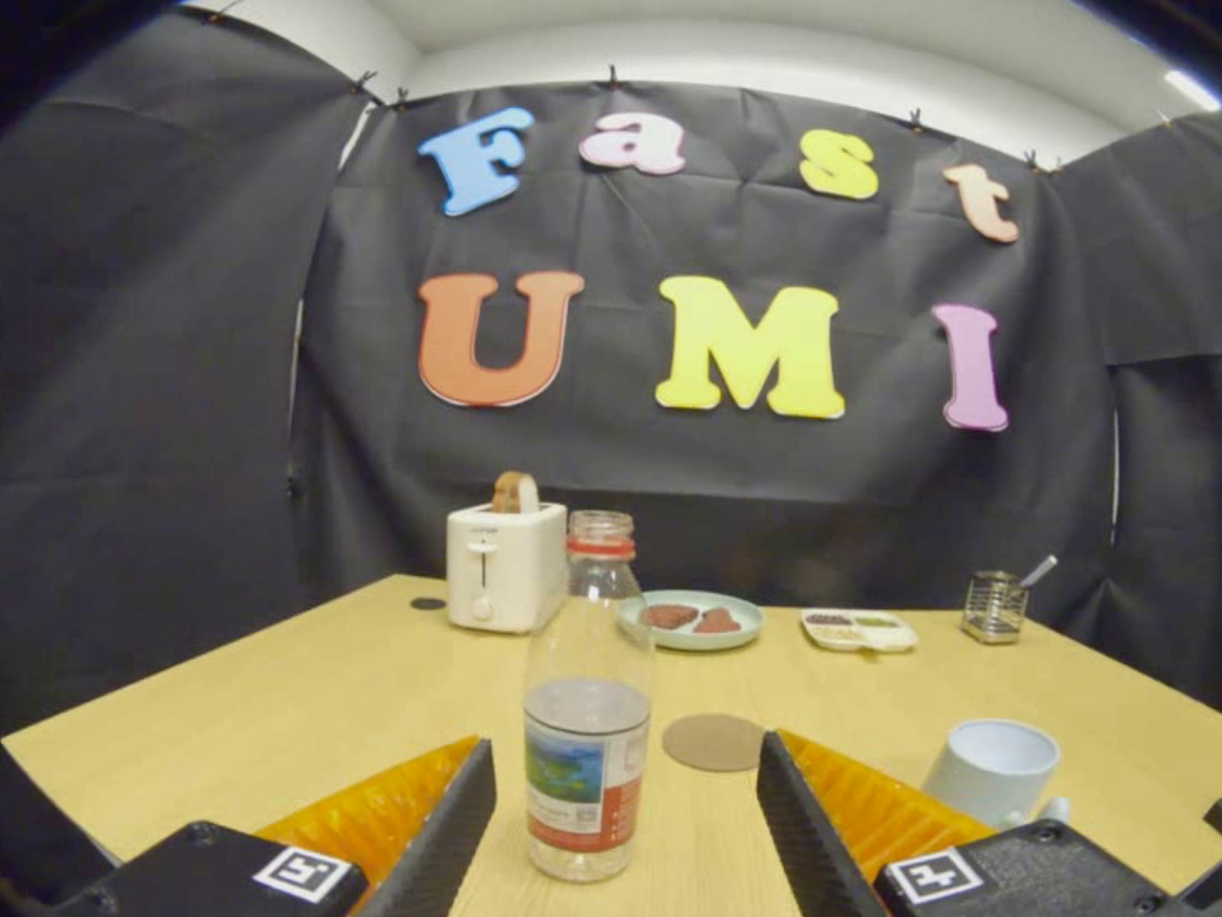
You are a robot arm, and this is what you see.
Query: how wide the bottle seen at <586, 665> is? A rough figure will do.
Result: About 53 mm.
